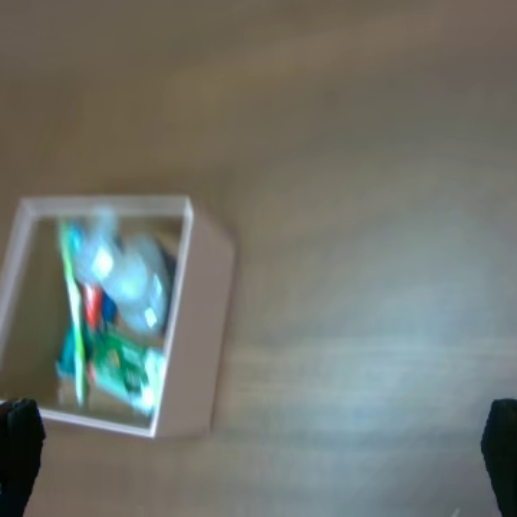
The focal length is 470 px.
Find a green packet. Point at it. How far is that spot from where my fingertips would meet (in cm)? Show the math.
Where the fingertips would meet: at (254, 427), depth ≈ 9.5 cm
Green packet: at (127, 364), depth ≈ 45.9 cm
Ahead = object depth - fingertip depth = 45.9 - 9.5 = 36.4 cm
Right of the fingertips ≈ -12.7 cm
Down from the fingertips ≈ 7.1 cm
Straight-line distance = sqrt(ahead^2 + right^2 + down^2) = sqrt(36.4^2 + (-12.7)^2 + 7.1^2) = 39.2 cm
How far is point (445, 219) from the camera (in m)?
0.433
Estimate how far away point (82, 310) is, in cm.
49.5
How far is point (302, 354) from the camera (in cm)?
43.8
